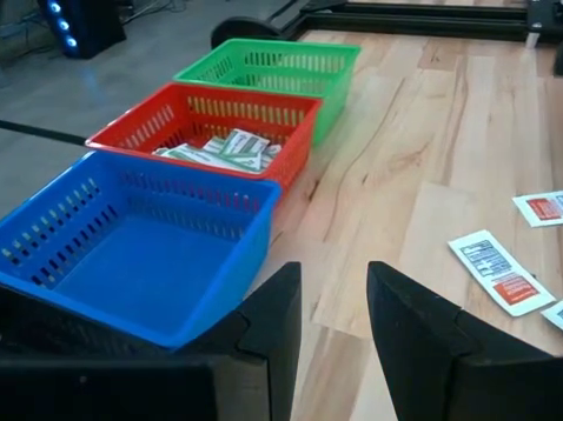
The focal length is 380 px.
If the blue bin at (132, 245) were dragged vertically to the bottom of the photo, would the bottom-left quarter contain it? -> Yes
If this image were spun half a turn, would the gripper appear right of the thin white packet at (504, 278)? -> Yes
